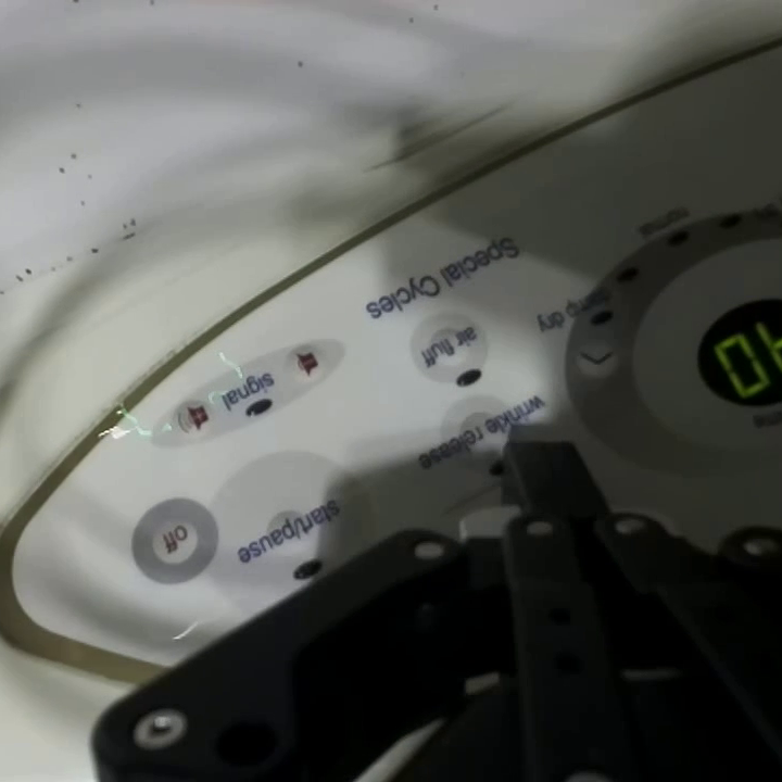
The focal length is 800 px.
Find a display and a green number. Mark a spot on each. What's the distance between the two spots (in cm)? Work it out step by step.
Display: at (766, 345), depth: about 19.5 cm
Green number: at (746, 389), depth: about 19.1 cm
Difference across the image: about 1.2 cm
Depth difference = 19.5 - 19.1 = 0.4 cm
Distance = sqrt(difference across the image^2 + depth difference^2) = sqrt(1.2^2 + 0.4^2) = 1.3 cm
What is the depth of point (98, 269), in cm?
20.5
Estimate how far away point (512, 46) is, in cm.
22.0
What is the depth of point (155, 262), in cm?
20.6
